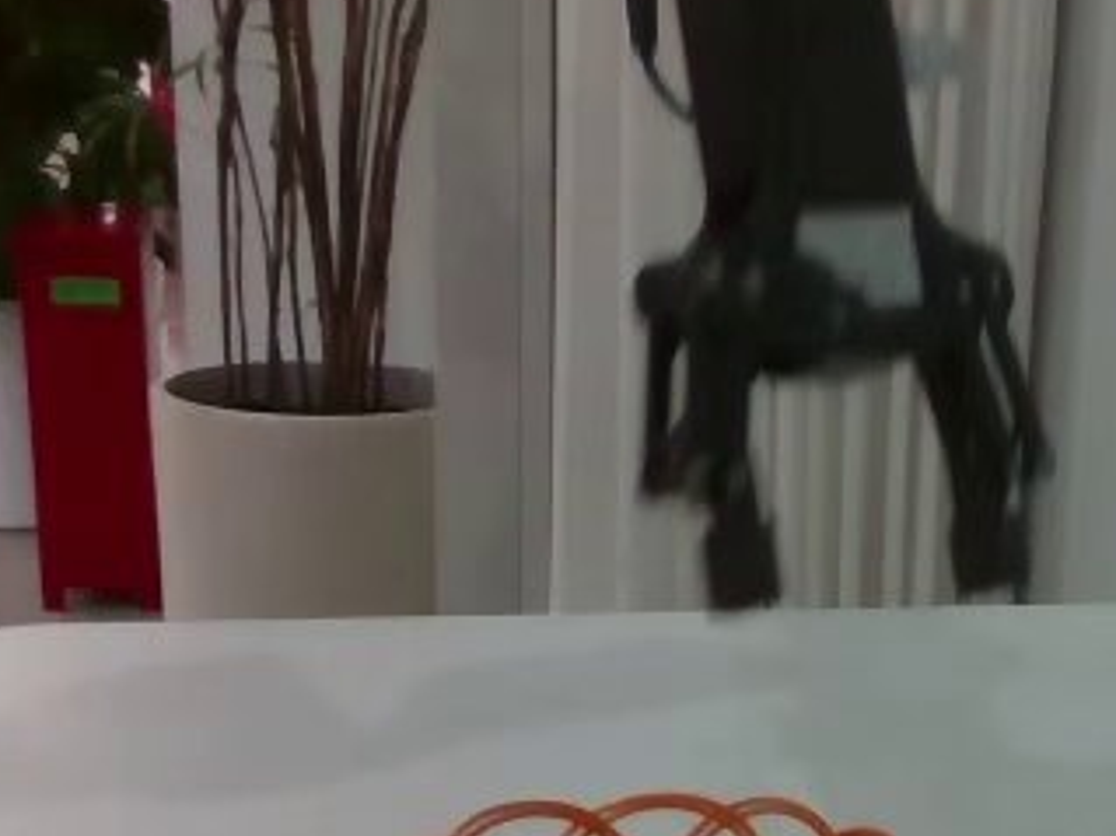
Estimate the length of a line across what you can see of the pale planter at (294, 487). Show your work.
True size ≈ 30.4 cm
Edge pixels: (160, 490), (432, 485)
Size in the image = sqrt((432 - 160)^2 + (490 - 485)^2) = 272 px
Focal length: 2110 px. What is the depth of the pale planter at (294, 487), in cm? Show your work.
Depth = focal length * true size / size in the image = 2110 * 30.4 / 272 = 235.8 cm
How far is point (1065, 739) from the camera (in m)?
0.694
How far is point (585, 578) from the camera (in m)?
1.824
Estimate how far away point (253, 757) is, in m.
0.642
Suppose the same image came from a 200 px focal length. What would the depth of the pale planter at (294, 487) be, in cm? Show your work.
Depth = focal length * true size / size in the image = 200 * 30.4 / 272 = 22.4 cm
